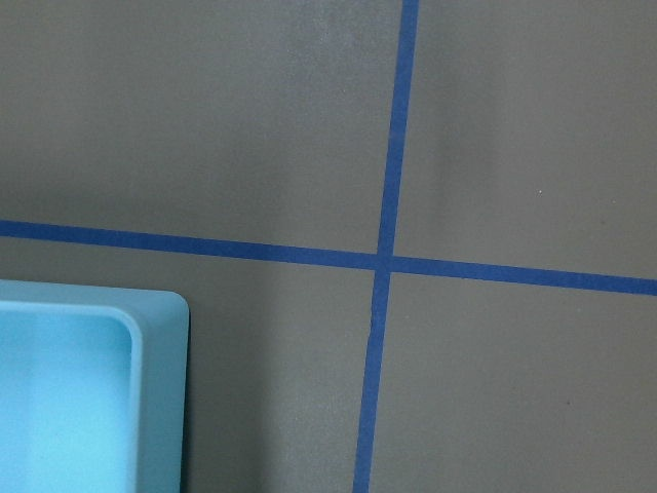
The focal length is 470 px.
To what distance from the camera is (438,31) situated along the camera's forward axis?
0.294 metres

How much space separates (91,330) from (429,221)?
222 mm

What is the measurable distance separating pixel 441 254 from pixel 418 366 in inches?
2.87

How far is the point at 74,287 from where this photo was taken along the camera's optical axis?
279mm

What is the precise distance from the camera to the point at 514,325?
0.302 m

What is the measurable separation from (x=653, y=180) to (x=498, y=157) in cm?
10.1

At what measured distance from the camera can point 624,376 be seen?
0.305m

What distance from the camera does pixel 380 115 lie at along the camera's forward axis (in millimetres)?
295

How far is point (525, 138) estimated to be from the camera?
297 mm

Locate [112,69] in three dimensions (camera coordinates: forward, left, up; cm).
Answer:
(29.1, 13.3, 10.8)

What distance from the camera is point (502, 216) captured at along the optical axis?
11.78 inches

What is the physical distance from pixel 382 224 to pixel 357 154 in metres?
0.046

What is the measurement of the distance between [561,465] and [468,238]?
6.31 inches

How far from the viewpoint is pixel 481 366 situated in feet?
0.995

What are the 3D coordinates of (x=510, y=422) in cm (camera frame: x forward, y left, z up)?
(30.5, -11.7, -11.5)

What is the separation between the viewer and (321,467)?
11.96 inches

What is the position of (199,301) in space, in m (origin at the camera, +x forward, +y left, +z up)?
(0.298, 0.081, -0.036)

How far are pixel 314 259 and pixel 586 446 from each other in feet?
0.704
